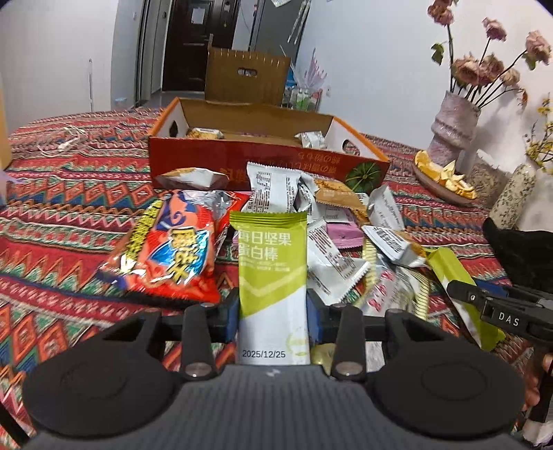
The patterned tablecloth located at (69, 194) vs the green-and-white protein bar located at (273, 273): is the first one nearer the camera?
No.

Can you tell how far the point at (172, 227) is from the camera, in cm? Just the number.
21.1

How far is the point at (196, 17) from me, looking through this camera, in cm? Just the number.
308.3

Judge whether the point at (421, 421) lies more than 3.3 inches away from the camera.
No.

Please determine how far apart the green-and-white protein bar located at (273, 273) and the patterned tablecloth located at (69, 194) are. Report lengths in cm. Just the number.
29.6

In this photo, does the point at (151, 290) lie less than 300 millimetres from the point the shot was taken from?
Yes.

